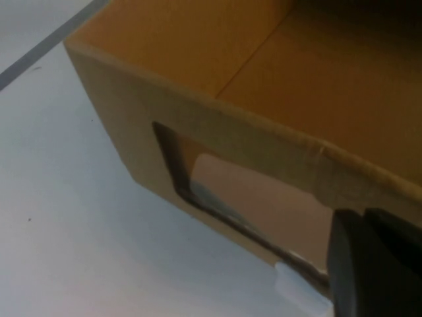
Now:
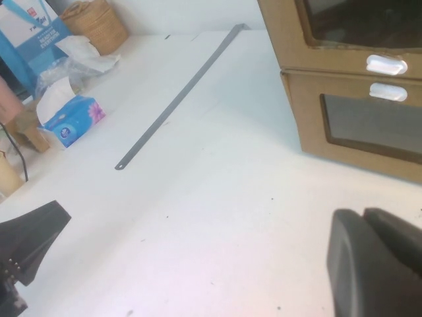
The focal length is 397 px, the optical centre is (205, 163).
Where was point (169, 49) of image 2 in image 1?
out of view
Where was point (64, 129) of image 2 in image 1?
out of view
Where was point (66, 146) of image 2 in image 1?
out of view
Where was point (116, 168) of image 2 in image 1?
out of view
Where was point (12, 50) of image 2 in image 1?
out of view
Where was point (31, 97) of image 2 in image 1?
out of view
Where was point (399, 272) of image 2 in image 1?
on the gripper
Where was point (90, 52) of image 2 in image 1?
out of view
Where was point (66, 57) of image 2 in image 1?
out of view
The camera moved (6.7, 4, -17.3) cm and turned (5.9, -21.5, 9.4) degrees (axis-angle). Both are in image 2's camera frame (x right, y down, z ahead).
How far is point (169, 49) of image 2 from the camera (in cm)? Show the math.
Match in image 1: out of view, so can't triangulate
Depth ~ 122.8 cm
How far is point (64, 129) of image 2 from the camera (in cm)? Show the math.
Match in image 1: out of view, so can't triangulate
Depth ~ 97.0 cm
